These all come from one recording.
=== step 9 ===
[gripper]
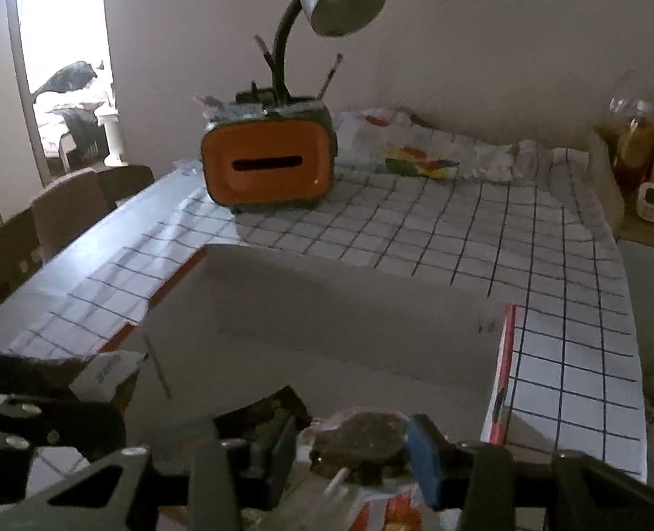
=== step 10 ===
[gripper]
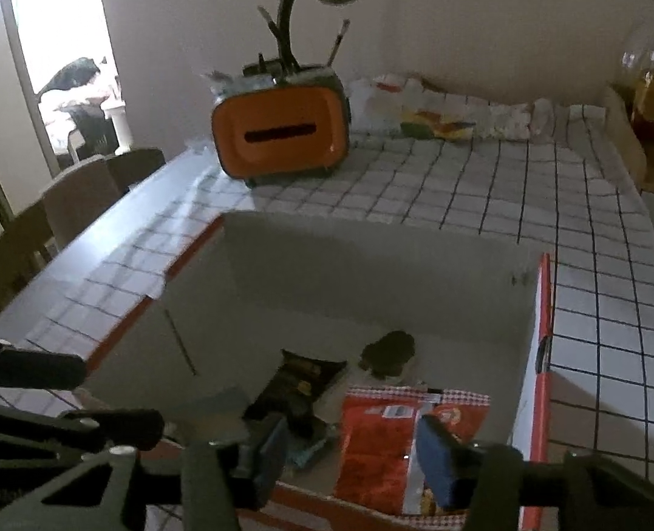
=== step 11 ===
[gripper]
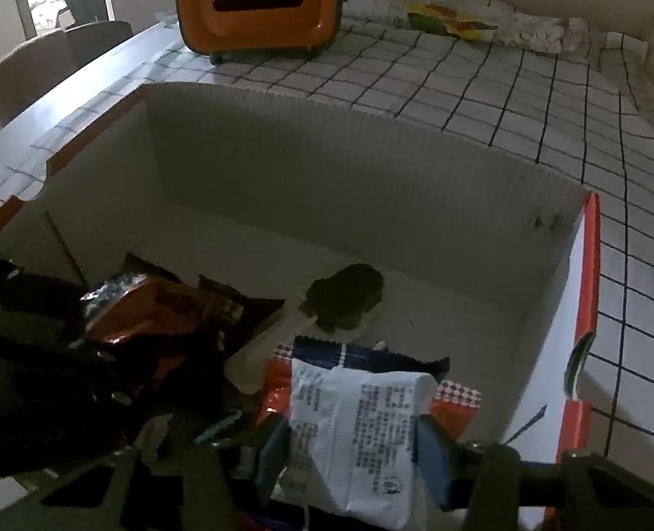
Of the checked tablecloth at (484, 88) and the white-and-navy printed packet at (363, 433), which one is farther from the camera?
checked tablecloth

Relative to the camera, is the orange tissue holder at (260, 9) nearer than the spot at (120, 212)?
No.

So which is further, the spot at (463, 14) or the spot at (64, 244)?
spot at (463, 14)

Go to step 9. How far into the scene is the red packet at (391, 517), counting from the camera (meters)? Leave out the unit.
0.238

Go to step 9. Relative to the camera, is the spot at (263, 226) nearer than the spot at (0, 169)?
Yes.

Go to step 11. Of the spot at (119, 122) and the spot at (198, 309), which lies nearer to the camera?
spot at (198, 309)

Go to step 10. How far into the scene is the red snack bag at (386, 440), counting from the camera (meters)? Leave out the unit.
0.257

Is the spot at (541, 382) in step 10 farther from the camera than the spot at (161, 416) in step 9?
No.

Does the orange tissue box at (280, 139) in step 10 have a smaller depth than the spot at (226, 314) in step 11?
No.

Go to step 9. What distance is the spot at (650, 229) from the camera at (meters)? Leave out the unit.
0.584

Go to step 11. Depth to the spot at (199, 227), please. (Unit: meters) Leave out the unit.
0.315

